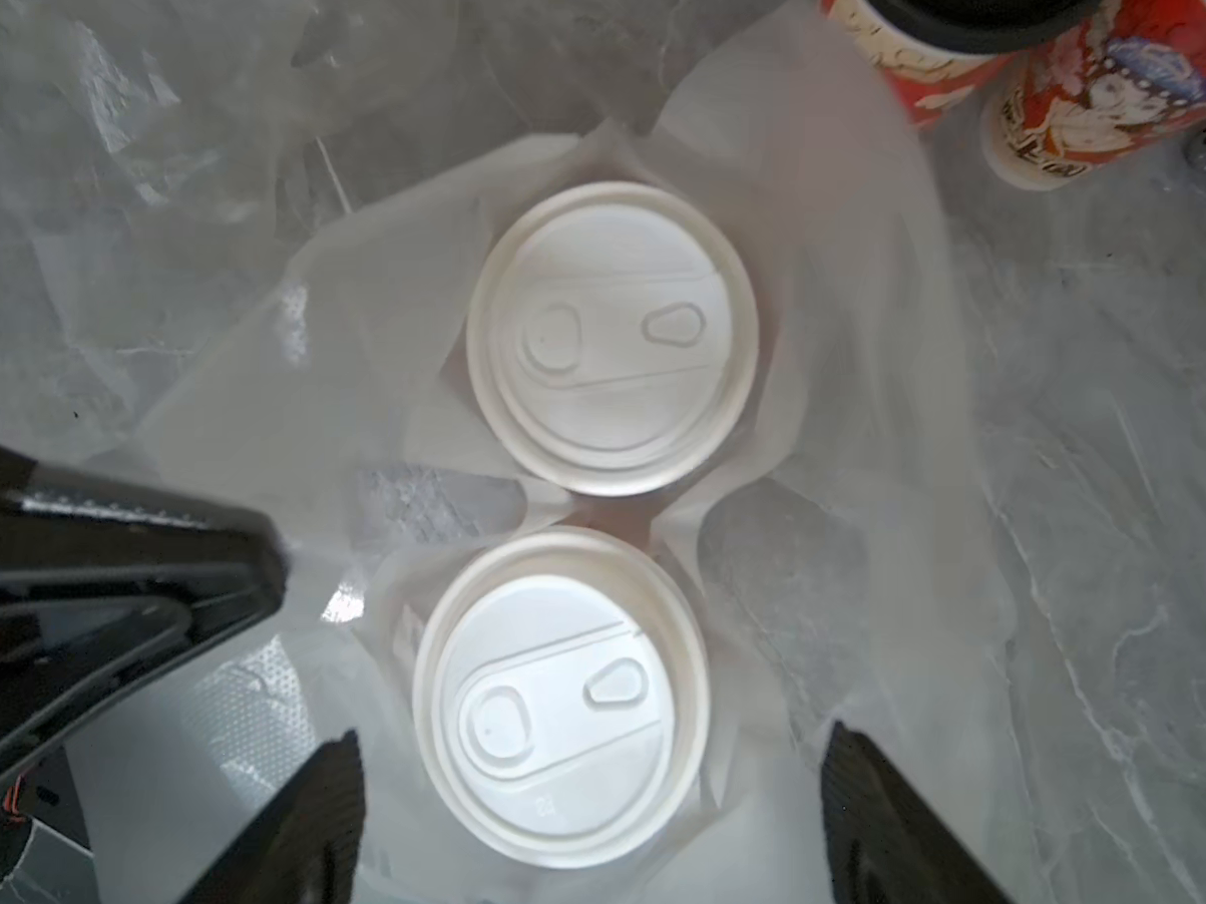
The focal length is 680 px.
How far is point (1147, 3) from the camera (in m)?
0.230
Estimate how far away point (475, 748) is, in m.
0.192
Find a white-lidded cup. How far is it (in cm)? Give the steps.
Pixel: (563, 653)
Edge pixels: (416, 726), (708, 671)
Span in the image = √((708 − 416)² + (726 − 671)²) = 297 px
Physical span ≈ 8.6 cm
Distance from the camera = focal length × physical span ÷ span in the image = 680 × 8.6 ÷ 297 = 19.7 cm
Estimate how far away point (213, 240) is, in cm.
40.2
